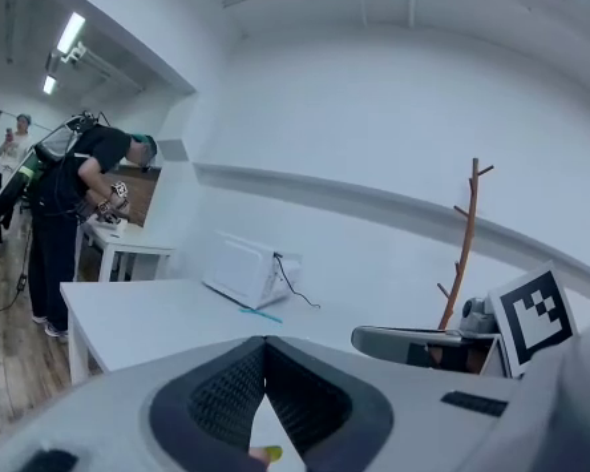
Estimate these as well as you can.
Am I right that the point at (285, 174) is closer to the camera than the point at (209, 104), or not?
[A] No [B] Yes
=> [B] Yes
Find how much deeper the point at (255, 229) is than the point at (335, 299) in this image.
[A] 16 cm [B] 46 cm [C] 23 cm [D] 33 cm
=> [C] 23 cm
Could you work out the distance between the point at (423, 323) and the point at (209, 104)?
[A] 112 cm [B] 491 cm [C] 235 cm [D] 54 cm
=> [C] 235 cm
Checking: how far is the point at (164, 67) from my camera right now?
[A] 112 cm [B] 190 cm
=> [A] 112 cm
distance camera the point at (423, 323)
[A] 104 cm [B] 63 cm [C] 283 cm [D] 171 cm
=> [A] 104 cm
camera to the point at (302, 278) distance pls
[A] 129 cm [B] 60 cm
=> [A] 129 cm
